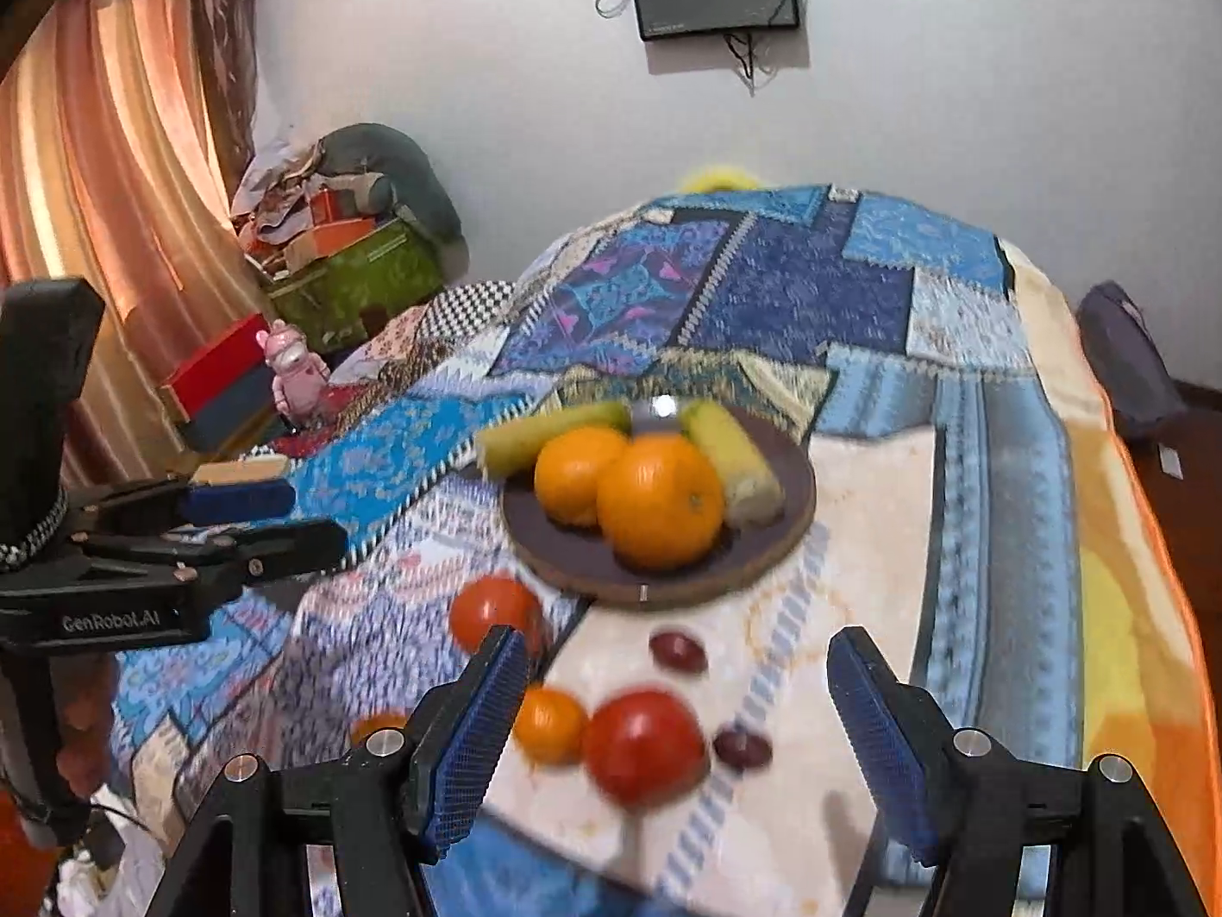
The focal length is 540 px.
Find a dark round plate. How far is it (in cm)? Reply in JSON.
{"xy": [567, 558], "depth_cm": 29.2}
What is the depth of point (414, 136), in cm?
127.1
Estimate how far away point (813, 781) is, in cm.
18.9
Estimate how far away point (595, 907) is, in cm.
15.6
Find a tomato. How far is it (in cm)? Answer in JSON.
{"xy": [644, 745], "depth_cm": 18.1}
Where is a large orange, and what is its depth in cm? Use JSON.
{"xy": [663, 492], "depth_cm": 25.9}
